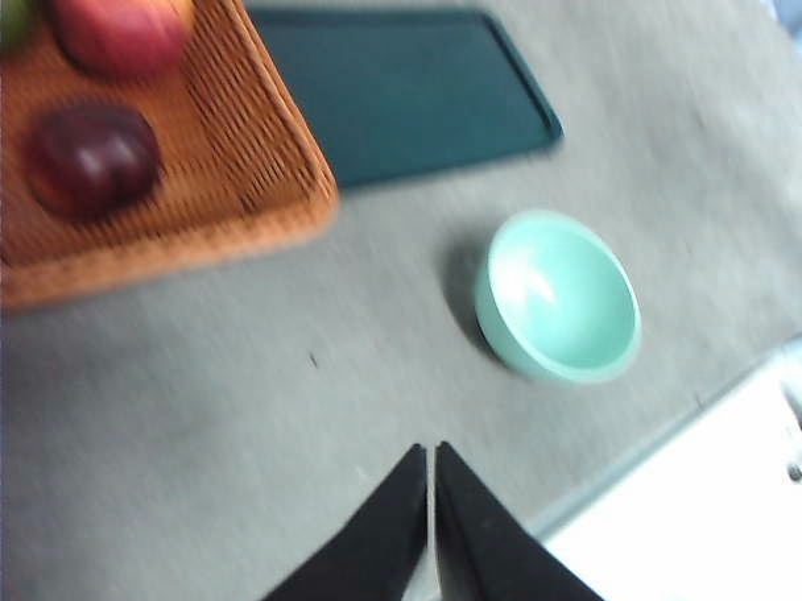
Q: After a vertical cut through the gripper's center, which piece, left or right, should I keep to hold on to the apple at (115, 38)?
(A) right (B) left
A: (B) left
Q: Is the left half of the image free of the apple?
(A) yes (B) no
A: (B) no
